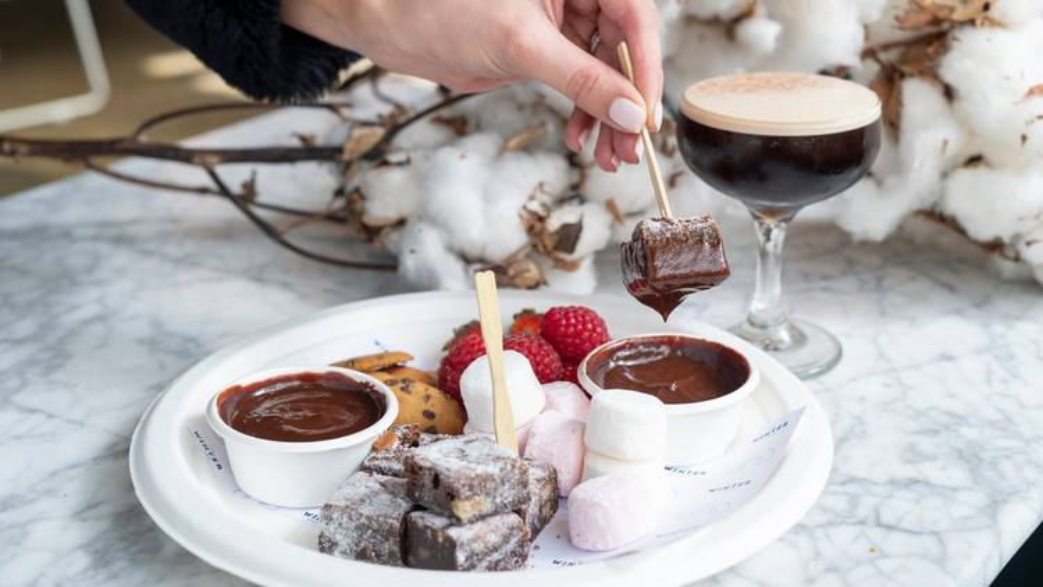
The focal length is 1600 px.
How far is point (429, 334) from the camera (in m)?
0.71
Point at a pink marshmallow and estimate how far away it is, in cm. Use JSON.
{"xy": [615, 509], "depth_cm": 55.4}
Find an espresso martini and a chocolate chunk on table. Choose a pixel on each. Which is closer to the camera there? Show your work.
Espresso martini: at (780, 175), depth ≈ 66.3 cm
Chocolate chunk on table: at (466, 543), depth ≈ 53.4 cm
Comparison: 53.4 < 66.3
Closer: chocolate chunk on table
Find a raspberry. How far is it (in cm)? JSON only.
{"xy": [459, 362], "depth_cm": 65.0}
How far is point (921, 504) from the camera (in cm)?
59.5
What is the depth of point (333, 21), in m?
0.72
